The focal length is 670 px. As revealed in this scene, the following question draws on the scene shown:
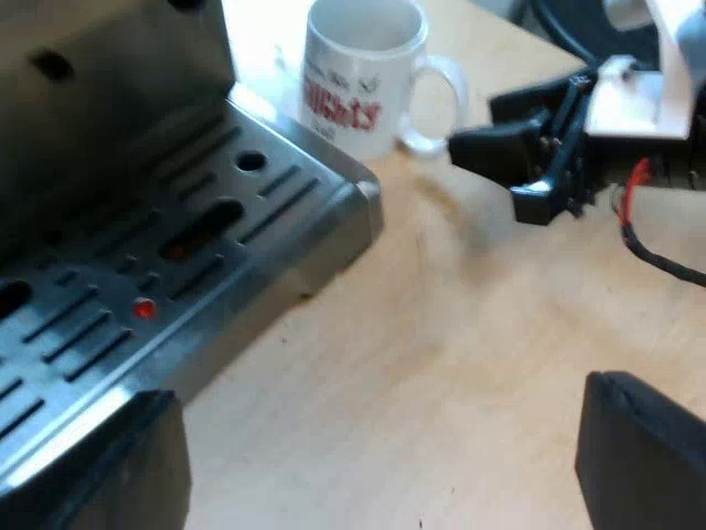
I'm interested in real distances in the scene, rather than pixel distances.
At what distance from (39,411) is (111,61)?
0.18 meters

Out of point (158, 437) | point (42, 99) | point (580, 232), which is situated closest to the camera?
point (158, 437)

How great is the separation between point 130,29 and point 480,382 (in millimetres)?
269

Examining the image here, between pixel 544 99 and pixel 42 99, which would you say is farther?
pixel 544 99

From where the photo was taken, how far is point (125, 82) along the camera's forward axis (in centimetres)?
35.9

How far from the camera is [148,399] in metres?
0.11

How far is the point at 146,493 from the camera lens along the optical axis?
3.89 inches

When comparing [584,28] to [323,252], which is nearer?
[323,252]

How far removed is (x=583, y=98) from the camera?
1.224 feet

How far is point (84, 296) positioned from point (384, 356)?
167mm

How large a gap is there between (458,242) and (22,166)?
0.26m

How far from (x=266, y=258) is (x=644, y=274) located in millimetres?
262

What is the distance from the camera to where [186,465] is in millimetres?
121

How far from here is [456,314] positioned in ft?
1.37

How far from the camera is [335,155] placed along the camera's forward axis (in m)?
0.41

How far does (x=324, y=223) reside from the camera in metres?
0.38

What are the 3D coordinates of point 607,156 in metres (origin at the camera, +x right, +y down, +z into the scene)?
(0.132, -0.068, 0.362)

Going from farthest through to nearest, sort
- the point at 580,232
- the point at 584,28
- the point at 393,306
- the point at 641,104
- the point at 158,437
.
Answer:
the point at 584,28 → the point at 580,232 → the point at 393,306 → the point at 641,104 → the point at 158,437

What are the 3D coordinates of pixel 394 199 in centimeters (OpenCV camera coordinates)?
(2.3, -5.8, 47.0)

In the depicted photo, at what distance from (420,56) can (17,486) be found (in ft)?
1.08

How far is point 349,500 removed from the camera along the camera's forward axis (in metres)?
0.34

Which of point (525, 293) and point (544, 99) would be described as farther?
point (525, 293)

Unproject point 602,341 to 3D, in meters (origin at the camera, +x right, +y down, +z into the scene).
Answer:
(0.150, 0.037, 0.420)
